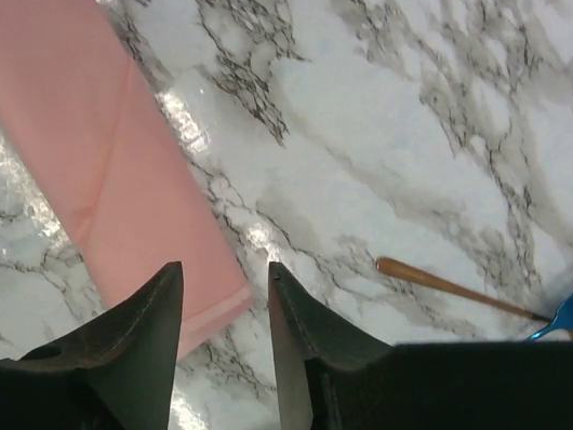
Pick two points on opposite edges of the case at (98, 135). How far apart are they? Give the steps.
Physical size ~ 8.3 cm
Opposite edges: (32, 175), (154, 102)
Size in pixels = sqrt((154 - 32)**2 + (175 - 102)**2) = 142 px
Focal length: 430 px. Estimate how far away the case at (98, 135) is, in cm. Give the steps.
Distance = focal length * physical size / size in pixels = 430 * 8.3 / 142 = 25.1 cm
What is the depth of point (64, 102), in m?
0.241
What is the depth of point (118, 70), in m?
0.248
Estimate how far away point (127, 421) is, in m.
0.075
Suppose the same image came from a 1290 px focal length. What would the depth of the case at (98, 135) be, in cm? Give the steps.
Distance = focal length * physical size / size in pixels = 1290 * 8.3 / 142 = 75.4 cm
